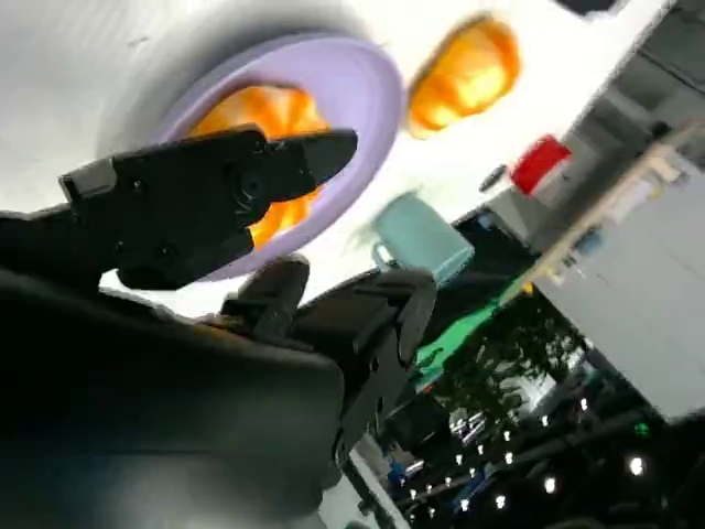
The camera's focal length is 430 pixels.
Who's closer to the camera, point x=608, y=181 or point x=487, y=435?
Point x=608, y=181

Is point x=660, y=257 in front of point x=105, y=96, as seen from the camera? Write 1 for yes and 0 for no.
0

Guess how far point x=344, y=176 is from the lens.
35 cm

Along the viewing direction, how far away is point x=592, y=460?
433 cm

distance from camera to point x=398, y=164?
43 cm

